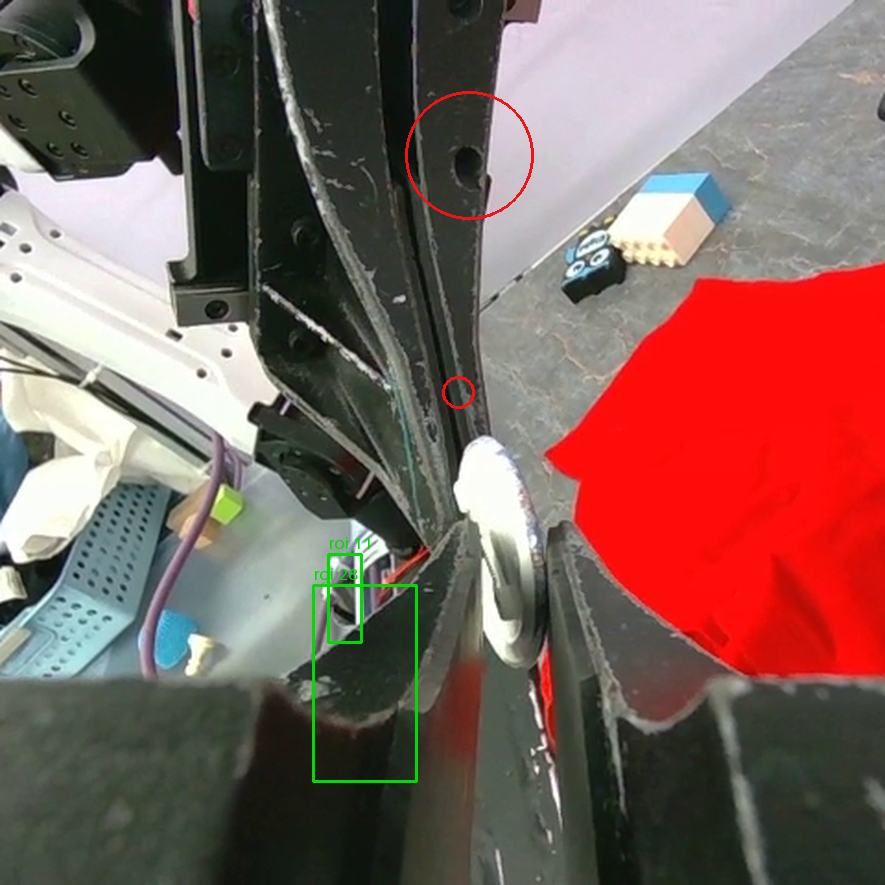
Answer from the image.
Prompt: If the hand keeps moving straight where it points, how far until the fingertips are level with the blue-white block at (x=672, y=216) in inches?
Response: The forward distance from the fingertips along the approach axis to the blue-white block at (x=672, y=216) is 15.3 in.

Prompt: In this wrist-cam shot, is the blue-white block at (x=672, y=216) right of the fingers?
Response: yes

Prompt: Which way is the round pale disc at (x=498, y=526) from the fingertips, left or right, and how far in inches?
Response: Lining my fingers up with the round pale disc at (x=498, y=526) takes a sideways move of 0.1 in left.

